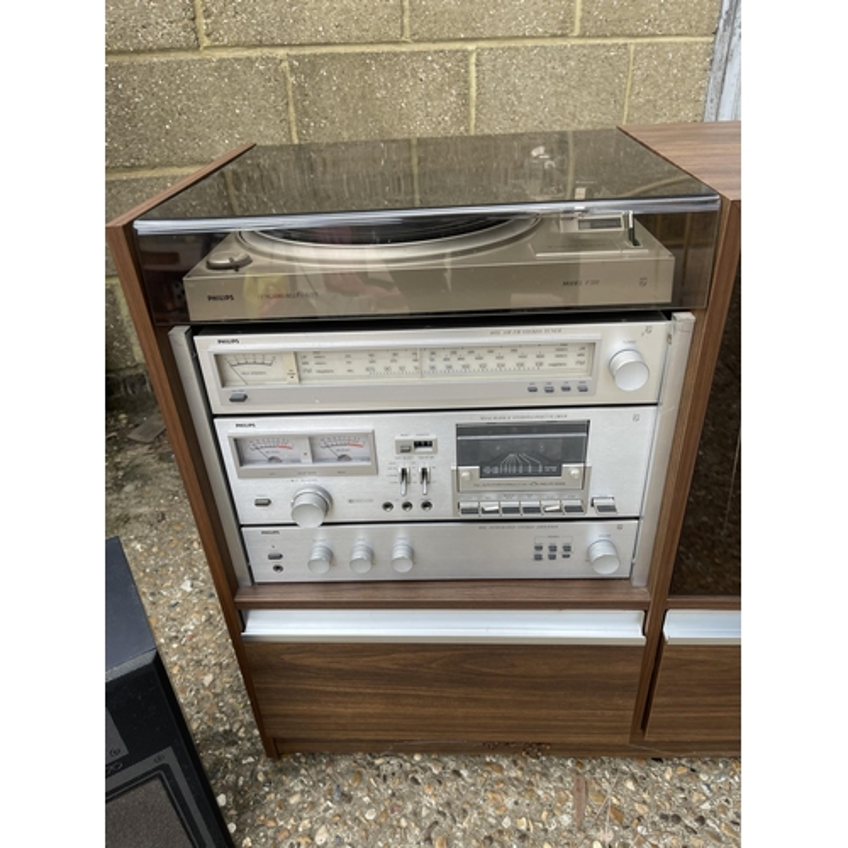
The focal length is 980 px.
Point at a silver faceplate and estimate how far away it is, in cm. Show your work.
Position in the image: (416, 360)
Edges: (206, 373), (663, 360)
Size in pixels = sqrt((663 - 206)^2 + (373 - 360)^2) = 457 px
Physical size: about 40.7 cm
Distance from the camera = focal length * physical size / size in pixels = 980 * 40.7 / 457 = 87.3 cm
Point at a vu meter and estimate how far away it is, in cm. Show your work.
Position in the image: (304, 453)
Edges: (234, 455), (373, 451)
Size in pixels = sqrt((373 - 234)^2 + (455 - 451)^2) = 139 px
Physical size: about 13.1 cm
Distance from the camera = focal length * physical size / size in pixels = 980 * 13.1 / 139 = 92.4 cm
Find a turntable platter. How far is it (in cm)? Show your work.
Position in the image: (389, 239)
Edges: (250, 246), (538, 219)
Size in pixels = sqrt((538 - 250)^2 + (246 - 219)^2) = 289 px
Physical size: about 24.6 cm
Distance from the camera = focal length * physical size / size in pixels = 980 * 24.6 / 289 = 83.4 cm
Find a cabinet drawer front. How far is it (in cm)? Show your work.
Position in the image: (446, 626)
Edges: (246, 623), (640, 626)
Size in pixels = sqrt((640 - 246)^2 + (626 - 623)^2) = 394 px
Physical size: about 40.3 cm
Distance from the camera = focal length * physical size / size in pixels = 980 * 40.3 / 394 = 100.2 cm
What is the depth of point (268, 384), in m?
0.89
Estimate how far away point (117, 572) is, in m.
0.84
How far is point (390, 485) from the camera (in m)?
0.94
